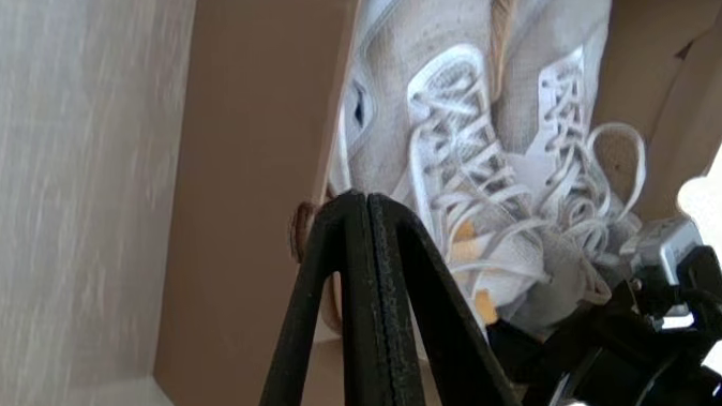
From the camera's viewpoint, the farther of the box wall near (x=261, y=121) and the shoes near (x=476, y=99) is the shoes.
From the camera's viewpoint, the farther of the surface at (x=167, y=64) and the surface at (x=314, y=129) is the surface at (x=167, y=64).
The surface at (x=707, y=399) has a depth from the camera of 37.8 cm.
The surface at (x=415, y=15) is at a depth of 34.4 cm.
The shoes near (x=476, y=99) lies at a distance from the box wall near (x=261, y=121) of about 13.9 cm.
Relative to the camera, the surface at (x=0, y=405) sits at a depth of 34.4 cm.
